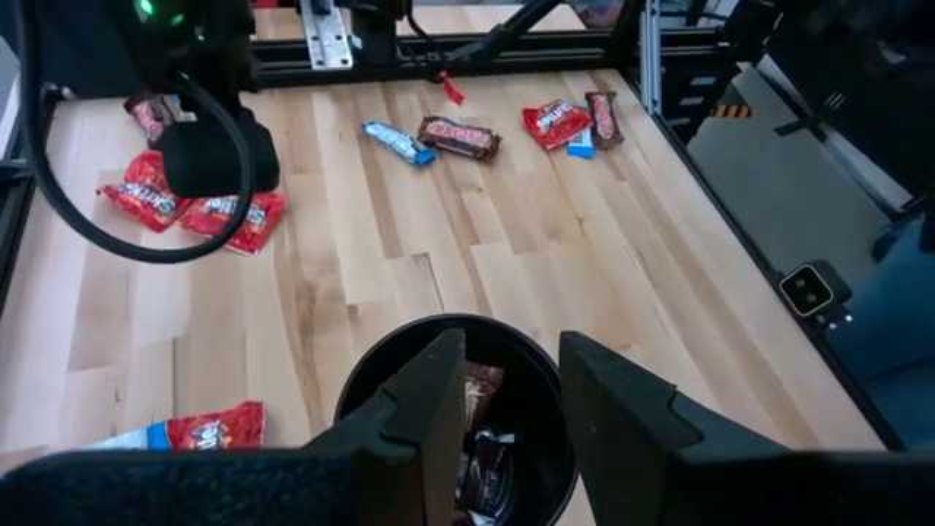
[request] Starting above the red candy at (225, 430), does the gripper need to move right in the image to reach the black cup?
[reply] Yes
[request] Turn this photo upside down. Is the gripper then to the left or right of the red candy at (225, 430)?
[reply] Left
